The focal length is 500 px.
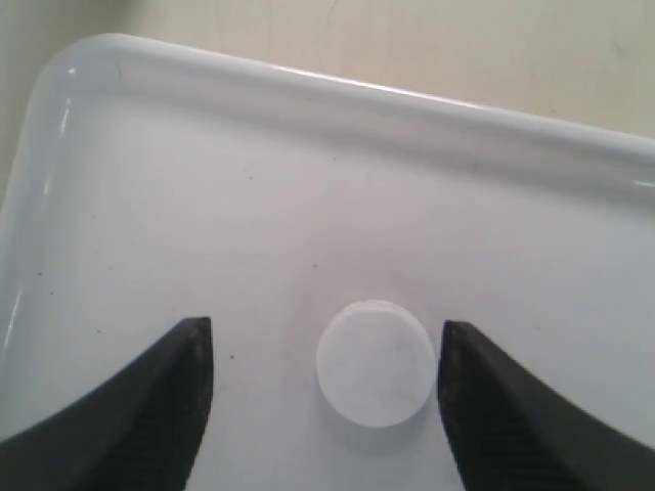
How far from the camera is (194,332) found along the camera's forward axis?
0.344 ft

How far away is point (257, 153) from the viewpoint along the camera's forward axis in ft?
0.618

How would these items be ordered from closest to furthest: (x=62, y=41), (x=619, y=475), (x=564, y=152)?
1. (x=619, y=475)
2. (x=564, y=152)
3. (x=62, y=41)

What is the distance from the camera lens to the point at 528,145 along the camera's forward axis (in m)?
0.178

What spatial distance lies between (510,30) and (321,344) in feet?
0.427

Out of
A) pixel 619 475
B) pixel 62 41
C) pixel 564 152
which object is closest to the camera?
pixel 619 475

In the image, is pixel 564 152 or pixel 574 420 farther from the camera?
pixel 564 152

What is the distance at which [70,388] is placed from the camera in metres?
0.190

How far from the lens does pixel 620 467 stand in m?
0.064

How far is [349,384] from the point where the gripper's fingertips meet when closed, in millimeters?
51

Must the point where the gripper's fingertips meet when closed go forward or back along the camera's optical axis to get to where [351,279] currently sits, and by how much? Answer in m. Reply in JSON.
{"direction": "forward", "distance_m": 0.062}

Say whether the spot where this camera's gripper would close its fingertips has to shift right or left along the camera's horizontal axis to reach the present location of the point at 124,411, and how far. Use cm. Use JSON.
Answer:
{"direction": "left", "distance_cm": 3.2}

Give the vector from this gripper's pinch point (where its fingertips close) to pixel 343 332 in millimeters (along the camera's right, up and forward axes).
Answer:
(4, -5, 49)

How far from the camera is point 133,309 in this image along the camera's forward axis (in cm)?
19.0

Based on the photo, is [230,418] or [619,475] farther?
[230,418]

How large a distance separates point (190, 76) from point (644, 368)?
0.190 m

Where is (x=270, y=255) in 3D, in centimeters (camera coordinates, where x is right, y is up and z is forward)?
(-2.0, -1.2, 18.5)

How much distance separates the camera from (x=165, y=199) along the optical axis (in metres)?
0.191

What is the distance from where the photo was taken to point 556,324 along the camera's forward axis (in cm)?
17.3

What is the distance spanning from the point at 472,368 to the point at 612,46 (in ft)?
0.463

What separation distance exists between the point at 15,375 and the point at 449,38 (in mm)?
205

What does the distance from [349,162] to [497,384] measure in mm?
111

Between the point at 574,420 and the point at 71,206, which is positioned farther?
the point at 71,206

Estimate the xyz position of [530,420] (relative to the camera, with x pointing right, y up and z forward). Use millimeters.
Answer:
(31, -30, 77)

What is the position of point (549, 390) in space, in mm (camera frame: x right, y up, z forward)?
(39, -29, 88)

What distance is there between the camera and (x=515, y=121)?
179mm

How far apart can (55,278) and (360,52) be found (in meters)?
0.144
